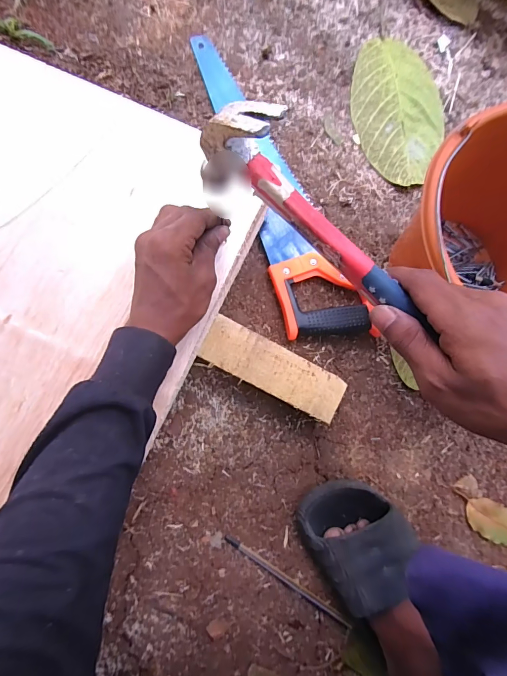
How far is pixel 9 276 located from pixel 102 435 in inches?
8.18

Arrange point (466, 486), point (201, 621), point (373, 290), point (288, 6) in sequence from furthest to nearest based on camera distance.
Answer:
point (288, 6) > point (466, 486) > point (201, 621) > point (373, 290)

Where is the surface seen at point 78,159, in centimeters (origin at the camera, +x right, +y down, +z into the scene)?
(-18.3, -18.6, 37.6)

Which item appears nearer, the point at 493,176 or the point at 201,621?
the point at 201,621

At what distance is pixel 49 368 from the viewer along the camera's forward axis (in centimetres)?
34.4

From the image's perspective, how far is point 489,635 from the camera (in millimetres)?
244

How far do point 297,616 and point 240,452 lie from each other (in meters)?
0.21

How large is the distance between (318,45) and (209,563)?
2.351 ft

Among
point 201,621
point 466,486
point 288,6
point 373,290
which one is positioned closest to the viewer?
point 373,290

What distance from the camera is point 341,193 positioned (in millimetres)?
502

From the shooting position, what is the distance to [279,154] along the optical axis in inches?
19.44

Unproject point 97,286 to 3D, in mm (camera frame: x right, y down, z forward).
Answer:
(-156, -51, 359)

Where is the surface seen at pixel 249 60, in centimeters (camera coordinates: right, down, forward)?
(-0.6, -39.0, 50.4)

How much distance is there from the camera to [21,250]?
1.179 ft

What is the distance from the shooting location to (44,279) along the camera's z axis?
35.7 cm

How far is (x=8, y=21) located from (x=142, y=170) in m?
0.32

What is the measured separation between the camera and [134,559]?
0.42m

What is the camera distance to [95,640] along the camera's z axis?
0.24 meters

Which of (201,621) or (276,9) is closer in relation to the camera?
(201,621)

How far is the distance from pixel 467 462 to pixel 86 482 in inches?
18.49

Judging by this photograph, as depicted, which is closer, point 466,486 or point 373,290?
point 373,290

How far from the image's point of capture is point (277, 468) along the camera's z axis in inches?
17.83

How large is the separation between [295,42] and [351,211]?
0.26 meters
